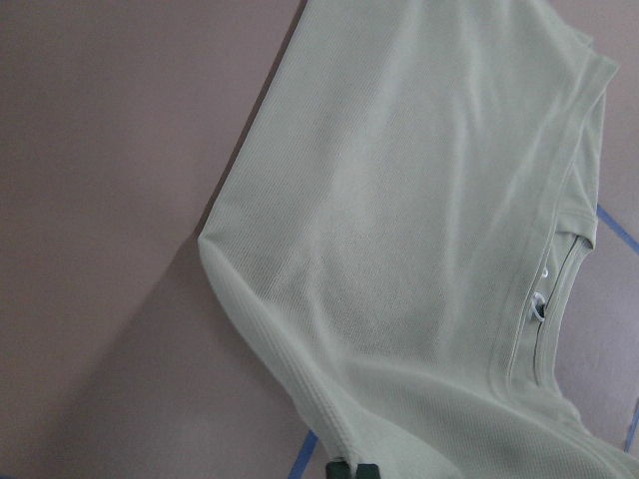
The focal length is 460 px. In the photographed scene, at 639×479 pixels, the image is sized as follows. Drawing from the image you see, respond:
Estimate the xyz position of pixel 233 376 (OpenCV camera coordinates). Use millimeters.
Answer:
(-59, 91, 313)

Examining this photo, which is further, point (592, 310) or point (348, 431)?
point (592, 310)

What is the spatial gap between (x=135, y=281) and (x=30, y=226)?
65 mm

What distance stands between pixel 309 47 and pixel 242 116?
73 mm

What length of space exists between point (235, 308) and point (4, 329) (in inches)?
4.97

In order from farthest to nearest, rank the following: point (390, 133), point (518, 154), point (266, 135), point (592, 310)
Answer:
1. point (592, 310)
2. point (518, 154)
3. point (390, 133)
4. point (266, 135)

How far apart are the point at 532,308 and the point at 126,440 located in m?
0.36

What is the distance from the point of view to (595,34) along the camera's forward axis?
1.568ft

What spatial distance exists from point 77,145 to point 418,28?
269 millimetres

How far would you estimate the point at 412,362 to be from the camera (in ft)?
1.24

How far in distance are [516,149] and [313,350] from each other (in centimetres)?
26.6

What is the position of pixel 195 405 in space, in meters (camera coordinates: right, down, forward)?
(-0.081, 0.106, 0.302)

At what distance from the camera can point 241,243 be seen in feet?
1.02

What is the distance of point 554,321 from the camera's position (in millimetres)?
458

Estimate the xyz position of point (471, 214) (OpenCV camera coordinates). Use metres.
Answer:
(0.133, -0.025, 0.407)

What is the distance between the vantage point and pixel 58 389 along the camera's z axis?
0.881ft

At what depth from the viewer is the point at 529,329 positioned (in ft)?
1.46

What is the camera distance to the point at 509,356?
0.43m

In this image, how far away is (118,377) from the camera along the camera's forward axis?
282 mm

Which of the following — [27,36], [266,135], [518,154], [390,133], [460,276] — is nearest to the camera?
[27,36]

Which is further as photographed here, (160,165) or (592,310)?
(592,310)

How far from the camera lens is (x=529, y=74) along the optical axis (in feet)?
1.42

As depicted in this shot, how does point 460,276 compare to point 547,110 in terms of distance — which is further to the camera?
point 547,110
